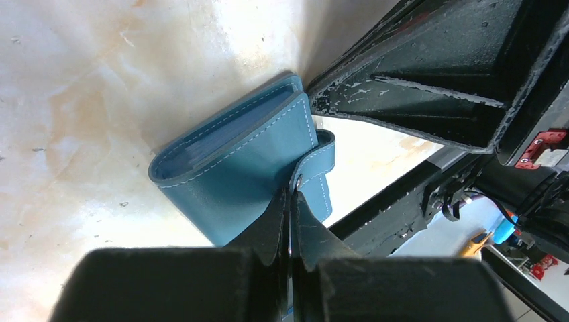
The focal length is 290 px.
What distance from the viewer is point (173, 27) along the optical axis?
97mm

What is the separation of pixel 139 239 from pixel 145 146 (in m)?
0.055

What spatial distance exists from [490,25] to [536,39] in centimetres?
1.4

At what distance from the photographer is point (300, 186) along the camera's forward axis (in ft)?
0.491

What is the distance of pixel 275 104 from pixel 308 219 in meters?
0.052

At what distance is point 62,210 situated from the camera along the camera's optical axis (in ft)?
0.371

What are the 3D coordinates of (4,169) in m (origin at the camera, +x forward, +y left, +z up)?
(0.095, 0.094, -0.003)

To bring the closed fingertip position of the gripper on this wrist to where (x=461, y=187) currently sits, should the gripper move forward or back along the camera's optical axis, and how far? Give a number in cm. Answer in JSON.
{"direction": "forward", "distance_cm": 18.7}

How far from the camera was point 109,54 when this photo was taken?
0.299 ft

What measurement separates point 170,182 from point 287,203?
47 millimetres

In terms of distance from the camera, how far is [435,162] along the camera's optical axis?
0.297m

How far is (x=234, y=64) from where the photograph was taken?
0.380 feet

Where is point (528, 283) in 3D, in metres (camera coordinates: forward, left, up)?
(3.678, -3.069, -1.571)

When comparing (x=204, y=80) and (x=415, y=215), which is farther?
(x=415, y=215)

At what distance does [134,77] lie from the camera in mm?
99

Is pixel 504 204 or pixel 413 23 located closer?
pixel 413 23

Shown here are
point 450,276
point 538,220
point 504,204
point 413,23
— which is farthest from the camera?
point 504,204

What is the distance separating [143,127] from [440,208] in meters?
0.349

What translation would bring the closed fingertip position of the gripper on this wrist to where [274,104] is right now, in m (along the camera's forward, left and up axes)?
(-0.024, 0.006, 0.044)

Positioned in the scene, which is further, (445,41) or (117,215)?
(117,215)

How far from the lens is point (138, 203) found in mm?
130

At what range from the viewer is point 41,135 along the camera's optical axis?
0.094 metres

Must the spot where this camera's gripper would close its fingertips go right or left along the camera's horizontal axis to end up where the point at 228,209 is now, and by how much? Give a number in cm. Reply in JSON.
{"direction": "left", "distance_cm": 2.7}

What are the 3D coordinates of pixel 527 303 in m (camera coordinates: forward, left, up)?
(3.540, -2.944, -1.760)

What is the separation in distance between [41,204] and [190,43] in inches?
3.24

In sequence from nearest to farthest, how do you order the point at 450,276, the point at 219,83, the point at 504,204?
the point at 450,276, the point at 219,83, the point at 504,204

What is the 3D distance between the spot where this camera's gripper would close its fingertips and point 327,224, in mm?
107
